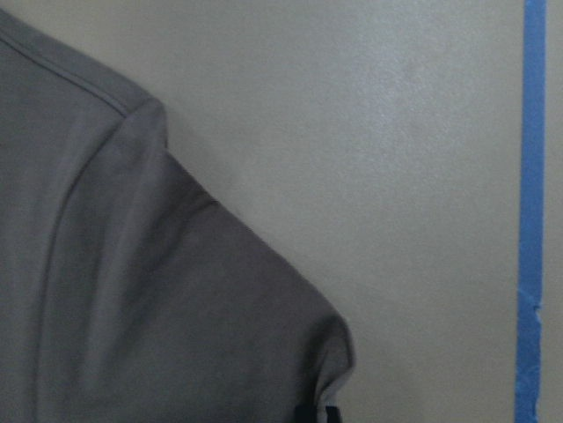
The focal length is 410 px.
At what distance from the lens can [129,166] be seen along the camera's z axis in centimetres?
19.6

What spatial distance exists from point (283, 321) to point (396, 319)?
0.164 ft

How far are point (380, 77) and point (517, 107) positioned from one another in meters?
0.066

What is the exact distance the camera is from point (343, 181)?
191 millimetres

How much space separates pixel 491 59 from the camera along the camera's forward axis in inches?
7.79

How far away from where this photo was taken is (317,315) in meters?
0.175

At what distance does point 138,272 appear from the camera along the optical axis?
0.606 feet

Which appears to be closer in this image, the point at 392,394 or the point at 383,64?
the point at 392,394

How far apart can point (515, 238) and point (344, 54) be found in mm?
118

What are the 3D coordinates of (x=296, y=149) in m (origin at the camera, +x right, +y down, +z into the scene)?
(0.007, -0.029, 0.195)

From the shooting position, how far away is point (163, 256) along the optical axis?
187mm

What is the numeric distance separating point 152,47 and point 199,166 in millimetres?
68

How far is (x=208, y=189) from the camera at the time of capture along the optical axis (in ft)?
0.634

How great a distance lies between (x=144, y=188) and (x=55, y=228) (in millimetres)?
46

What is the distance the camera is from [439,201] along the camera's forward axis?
18.8 centimetres

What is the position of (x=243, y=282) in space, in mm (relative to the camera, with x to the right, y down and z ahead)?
(-18, 33, 184)

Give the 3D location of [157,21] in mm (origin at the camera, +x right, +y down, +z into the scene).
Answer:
(-64, -97, 209)

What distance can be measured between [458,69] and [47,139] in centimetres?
20.4

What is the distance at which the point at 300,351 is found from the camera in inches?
6.81

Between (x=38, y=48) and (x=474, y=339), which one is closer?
(x=474, y=339)
